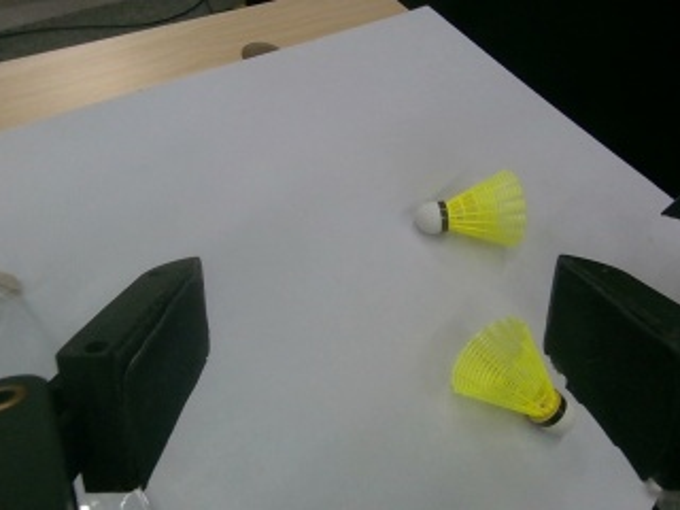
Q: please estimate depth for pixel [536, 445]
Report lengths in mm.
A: 316mm.
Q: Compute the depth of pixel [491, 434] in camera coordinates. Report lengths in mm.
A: 312mm.
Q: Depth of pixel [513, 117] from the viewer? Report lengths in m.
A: 0.515m.
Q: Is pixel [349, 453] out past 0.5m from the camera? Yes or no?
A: No.
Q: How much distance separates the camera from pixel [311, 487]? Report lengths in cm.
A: 26.7cm.
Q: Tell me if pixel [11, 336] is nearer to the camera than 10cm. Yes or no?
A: No.
